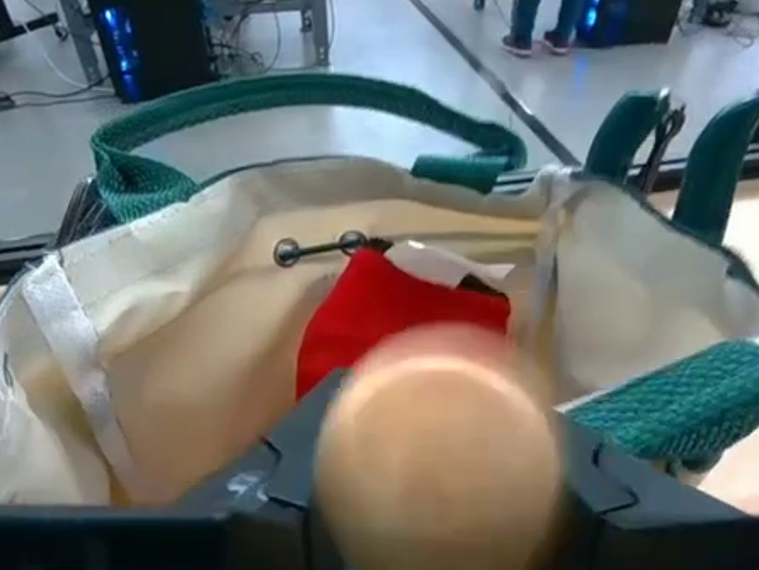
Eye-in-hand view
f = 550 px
Prompt: Say someone nudges the handle at [140, 182] straight toward the middle of the picture. Would it slide left or right?
Response: right

Prompt: To drag the bag at [128, 385] toward the middle of the image, which side of it do you hold, left or right?
Response: right

